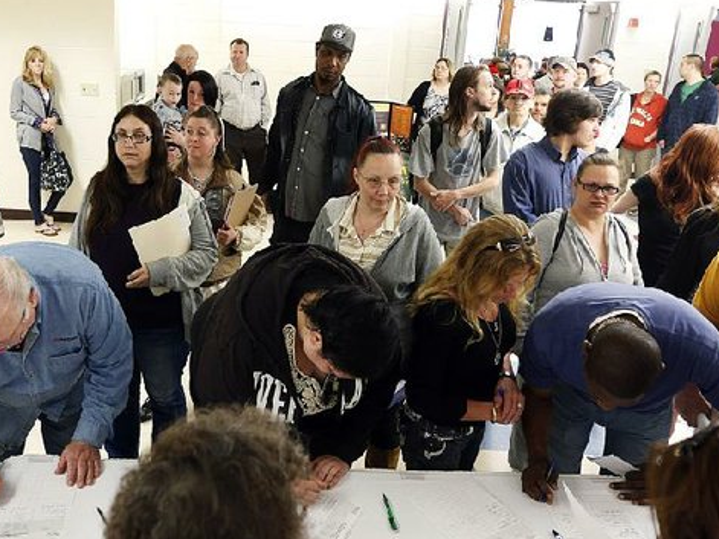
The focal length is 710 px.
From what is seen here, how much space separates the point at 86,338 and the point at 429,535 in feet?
3.48

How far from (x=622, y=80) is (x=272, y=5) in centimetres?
484

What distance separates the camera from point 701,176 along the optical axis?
3181 mm

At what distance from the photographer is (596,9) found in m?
9.88

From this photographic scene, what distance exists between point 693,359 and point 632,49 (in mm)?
8999

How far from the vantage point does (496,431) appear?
3566 millimetres

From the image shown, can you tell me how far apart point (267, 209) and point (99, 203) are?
1830 millimetres

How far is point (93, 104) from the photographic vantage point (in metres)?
6.23

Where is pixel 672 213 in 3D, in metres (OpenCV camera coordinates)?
(1.42, -0.25, 3.29)

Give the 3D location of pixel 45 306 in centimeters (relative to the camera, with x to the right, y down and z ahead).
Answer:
(-83, 10, 183)

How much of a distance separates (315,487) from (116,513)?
1035mm

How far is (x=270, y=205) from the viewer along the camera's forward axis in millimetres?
4312

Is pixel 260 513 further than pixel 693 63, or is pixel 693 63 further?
pixel 693 63

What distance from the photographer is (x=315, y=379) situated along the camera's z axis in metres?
1.80

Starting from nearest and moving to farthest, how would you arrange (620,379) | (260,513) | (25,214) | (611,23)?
(260,513) → (620,379) → (25,214) → (611,23)

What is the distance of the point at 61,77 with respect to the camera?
616 cm

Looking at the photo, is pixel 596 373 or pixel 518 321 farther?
pixel 518 321

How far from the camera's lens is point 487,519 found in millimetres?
1762

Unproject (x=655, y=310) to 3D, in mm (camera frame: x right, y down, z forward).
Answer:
(794, 112, 1937)

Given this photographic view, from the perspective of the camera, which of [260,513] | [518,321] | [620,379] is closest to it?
[260,513]

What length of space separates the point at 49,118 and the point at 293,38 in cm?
415

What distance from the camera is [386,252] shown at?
2771 mm

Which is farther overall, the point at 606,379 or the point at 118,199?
the point at 118,199
